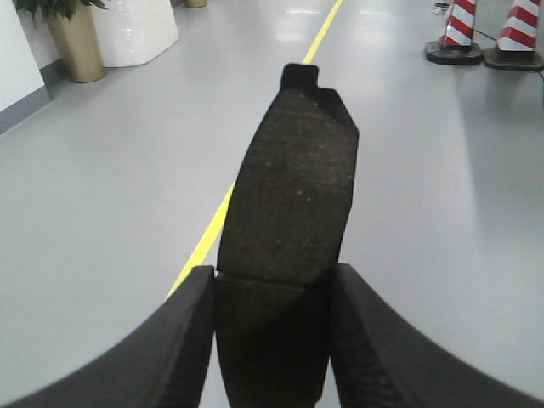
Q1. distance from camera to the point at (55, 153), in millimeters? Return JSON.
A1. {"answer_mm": 2226}

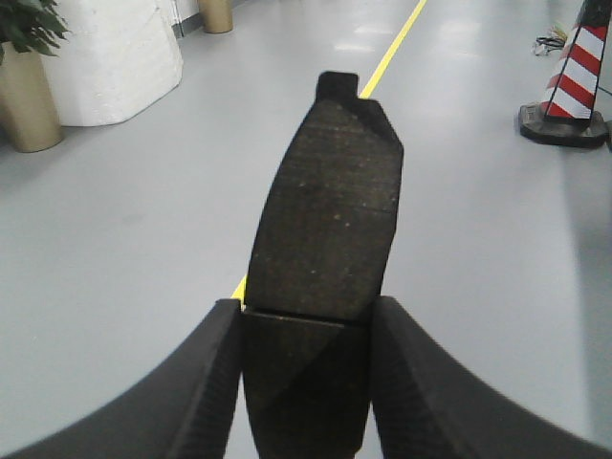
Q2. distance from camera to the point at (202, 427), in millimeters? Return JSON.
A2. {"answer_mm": 82}

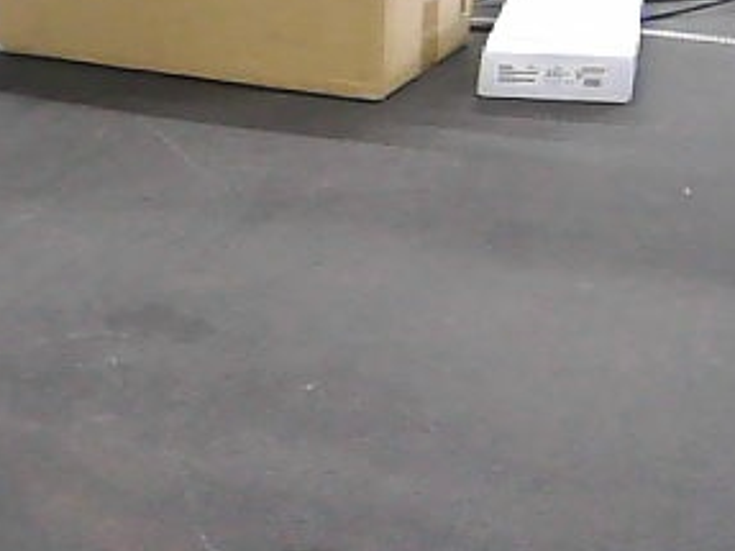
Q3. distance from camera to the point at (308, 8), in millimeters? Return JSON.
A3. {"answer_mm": 1199}

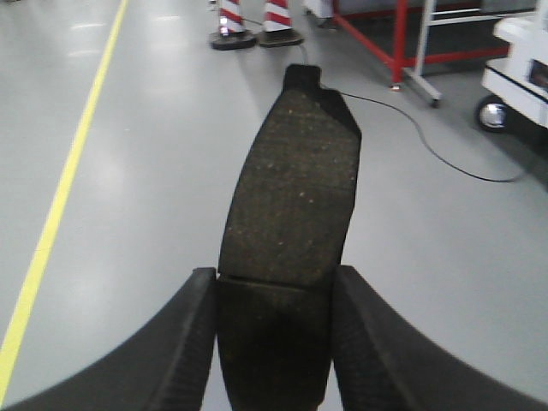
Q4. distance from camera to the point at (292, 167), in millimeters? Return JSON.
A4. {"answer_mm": 120}

